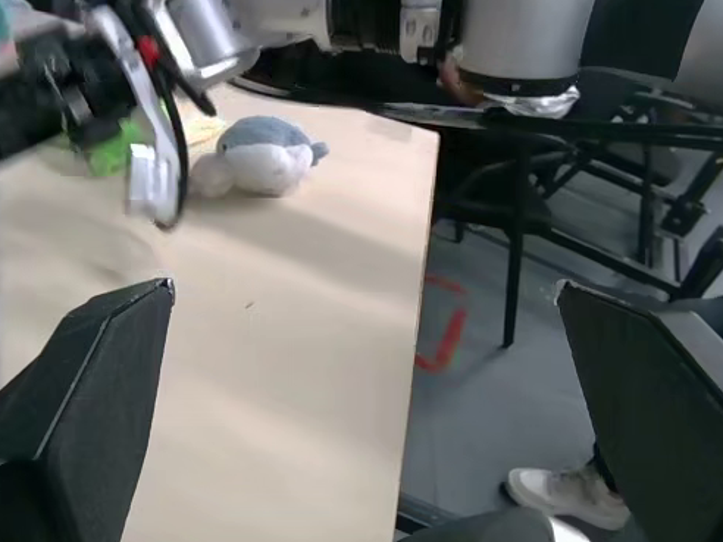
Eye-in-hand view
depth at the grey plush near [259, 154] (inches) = 19.0
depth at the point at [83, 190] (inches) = 17.3
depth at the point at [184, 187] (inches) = 12.4
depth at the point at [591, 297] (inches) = 3.8
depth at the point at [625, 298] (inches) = 3.5
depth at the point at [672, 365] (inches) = 2.9
